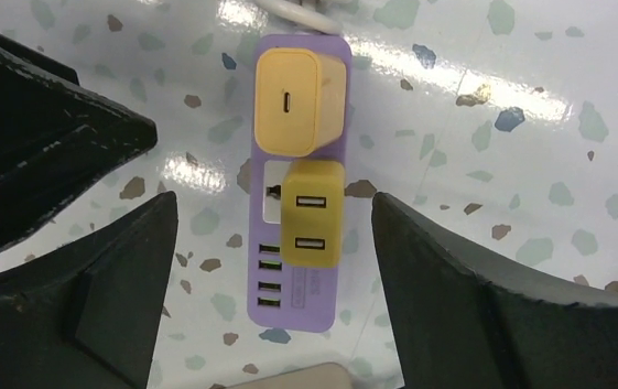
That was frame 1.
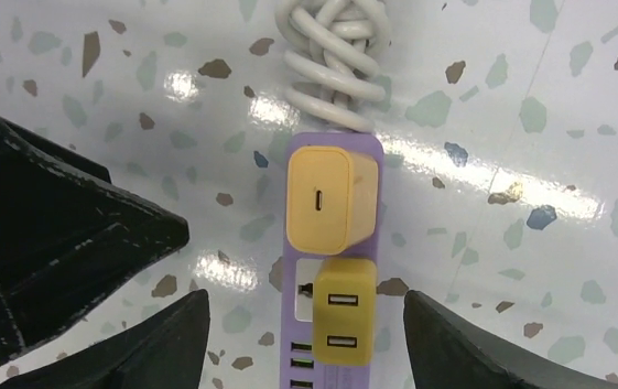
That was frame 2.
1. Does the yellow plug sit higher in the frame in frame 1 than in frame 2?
Yes.
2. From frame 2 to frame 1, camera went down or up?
Down.
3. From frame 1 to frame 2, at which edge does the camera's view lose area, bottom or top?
Bottom.
